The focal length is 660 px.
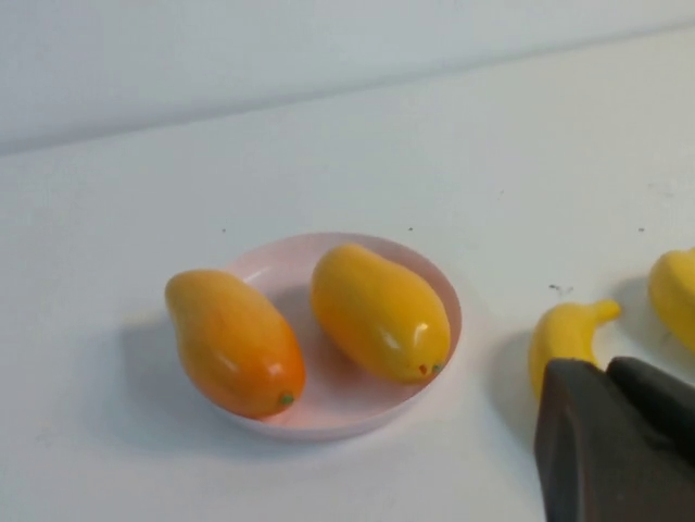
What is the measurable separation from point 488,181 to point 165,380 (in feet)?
1.09

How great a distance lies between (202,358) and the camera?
1.199ft

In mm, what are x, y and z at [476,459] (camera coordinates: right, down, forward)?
(73, 101, 364)

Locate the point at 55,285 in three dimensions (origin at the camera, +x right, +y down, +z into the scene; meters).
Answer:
(-0.221, 0.007, 0.510)

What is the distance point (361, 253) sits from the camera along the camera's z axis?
422 mm

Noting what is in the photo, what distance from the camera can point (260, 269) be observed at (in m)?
0.49

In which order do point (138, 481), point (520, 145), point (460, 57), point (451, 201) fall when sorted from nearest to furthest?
point (138, 481), point (451, 201), point (520, 145), point (460, 57)

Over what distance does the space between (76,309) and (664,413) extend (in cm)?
46.3

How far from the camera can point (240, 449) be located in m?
0.38

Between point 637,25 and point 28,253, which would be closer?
point 28,253

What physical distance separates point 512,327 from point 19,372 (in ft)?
1.08

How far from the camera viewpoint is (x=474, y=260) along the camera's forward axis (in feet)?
1.65

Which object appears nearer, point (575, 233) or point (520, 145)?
point (575, 233)

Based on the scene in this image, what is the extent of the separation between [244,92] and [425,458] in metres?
0.49

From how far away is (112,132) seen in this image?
0.71 m

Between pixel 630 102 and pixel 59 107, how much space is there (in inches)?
23.21

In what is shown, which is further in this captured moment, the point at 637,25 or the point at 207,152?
the point at 637,25

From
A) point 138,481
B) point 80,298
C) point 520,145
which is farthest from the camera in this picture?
point 520,145

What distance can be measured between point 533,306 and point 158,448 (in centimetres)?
26.3

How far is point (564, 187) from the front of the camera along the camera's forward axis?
574 millimetres

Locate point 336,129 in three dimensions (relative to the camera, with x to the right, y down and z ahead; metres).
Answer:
(-0.008, -0.152, 0.688)

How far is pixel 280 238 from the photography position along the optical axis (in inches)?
19.67

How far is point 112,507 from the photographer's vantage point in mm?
355
